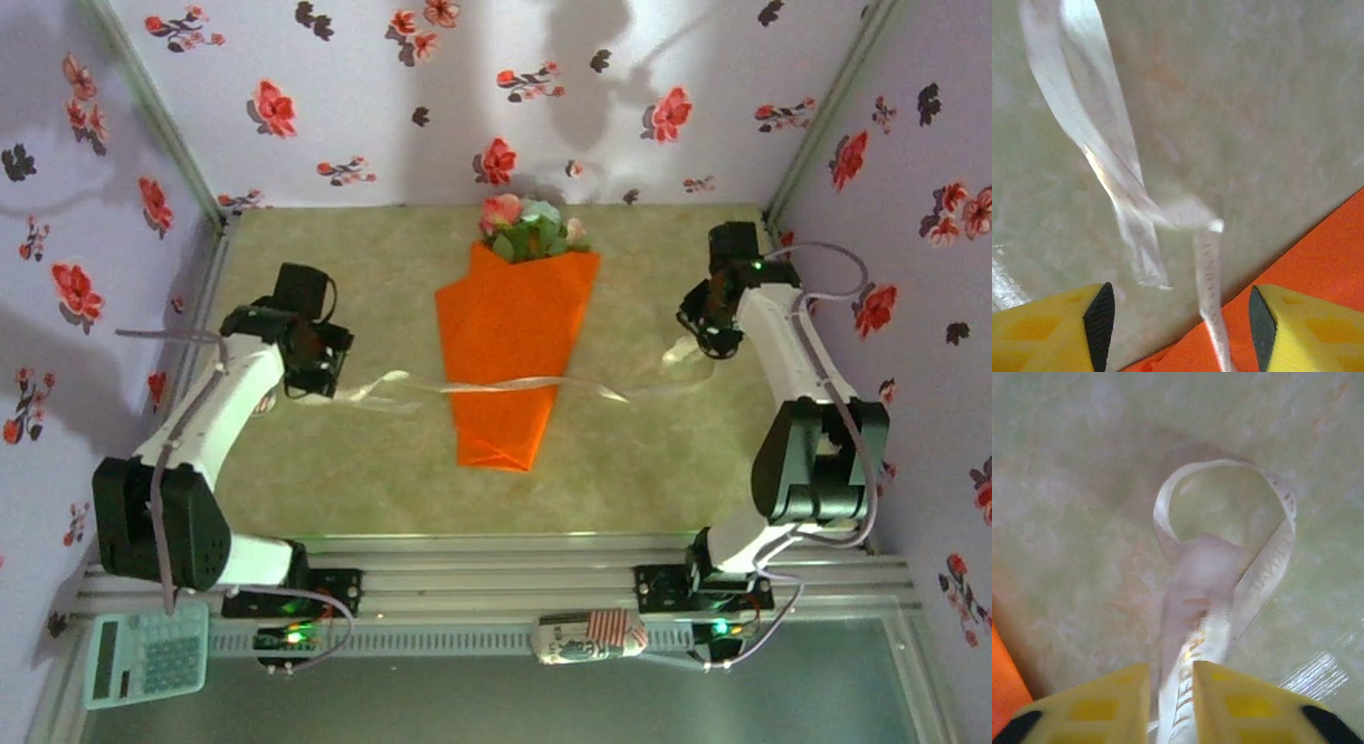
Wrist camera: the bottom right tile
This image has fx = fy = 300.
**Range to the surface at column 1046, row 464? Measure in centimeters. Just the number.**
23.7

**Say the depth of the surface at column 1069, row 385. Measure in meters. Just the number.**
0.222

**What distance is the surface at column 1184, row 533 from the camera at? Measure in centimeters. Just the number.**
22.2

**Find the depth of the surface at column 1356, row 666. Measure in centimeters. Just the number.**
21.3

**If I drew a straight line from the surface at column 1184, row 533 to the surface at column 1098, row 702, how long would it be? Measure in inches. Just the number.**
6.5

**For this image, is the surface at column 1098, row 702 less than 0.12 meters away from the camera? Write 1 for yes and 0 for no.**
1

